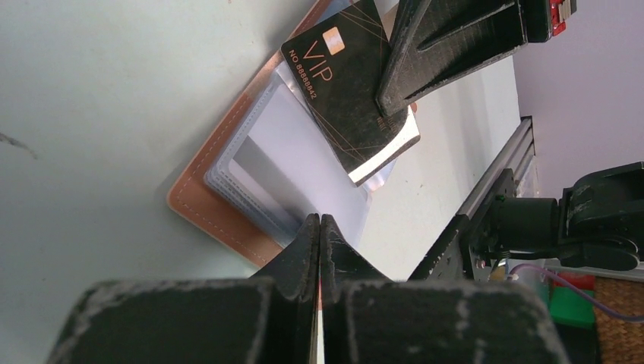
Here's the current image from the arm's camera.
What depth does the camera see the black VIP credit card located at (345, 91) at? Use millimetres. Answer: 169
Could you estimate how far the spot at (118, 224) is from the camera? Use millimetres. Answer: 107
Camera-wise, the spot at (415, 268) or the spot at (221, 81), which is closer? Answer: spot at (221, 81)
